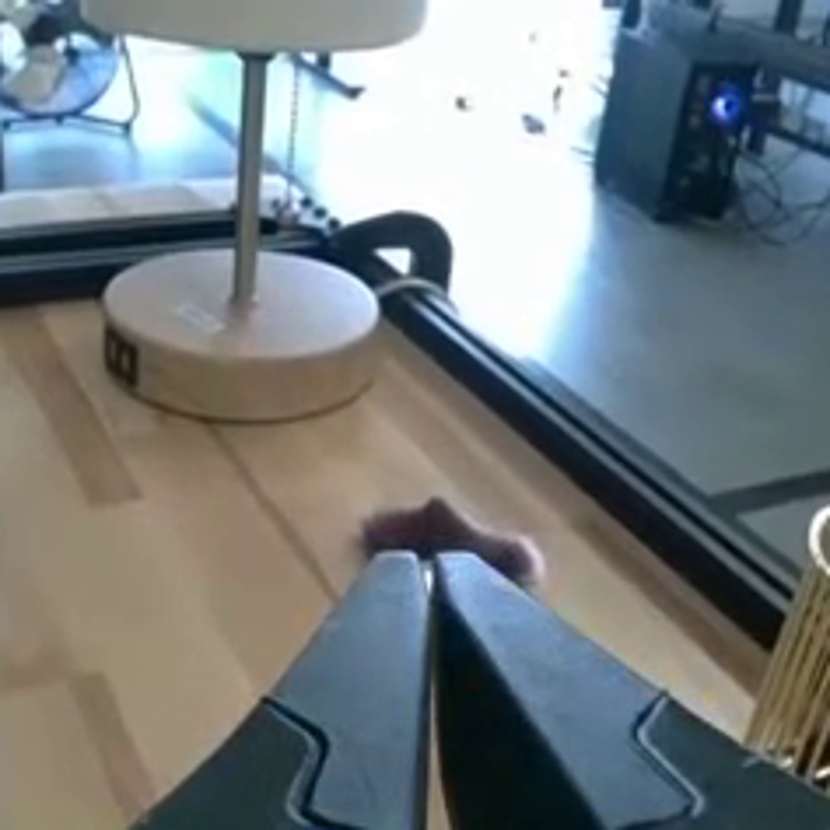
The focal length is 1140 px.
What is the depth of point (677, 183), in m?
3.434
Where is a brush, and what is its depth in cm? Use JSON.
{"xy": [436, 527], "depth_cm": 44.6}
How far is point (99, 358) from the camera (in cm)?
58.0
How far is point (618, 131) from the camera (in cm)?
357.7
